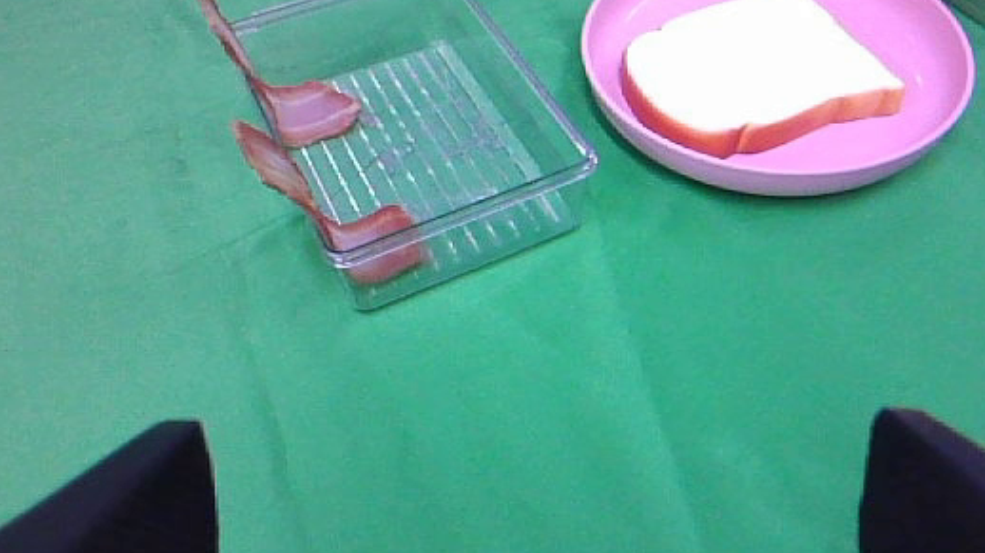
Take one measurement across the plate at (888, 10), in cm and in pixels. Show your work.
Actual size ≈ 20.7 cm
Edge pixels: (584, 63), (972, 63)
Size in the image = 972 - 584 = 388 px
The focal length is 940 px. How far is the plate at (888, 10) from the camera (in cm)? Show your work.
Depth = focal length · actual size / size in the image = 940 · 20.7 / 388 = 50.1 cm
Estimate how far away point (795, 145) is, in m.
0.50
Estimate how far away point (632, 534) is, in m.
0.37
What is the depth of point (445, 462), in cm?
39.1
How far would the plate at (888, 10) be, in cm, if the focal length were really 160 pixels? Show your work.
Depth = focal length · actual size / size in the image = 160 · 20.7 / 388 = 8.5 cm
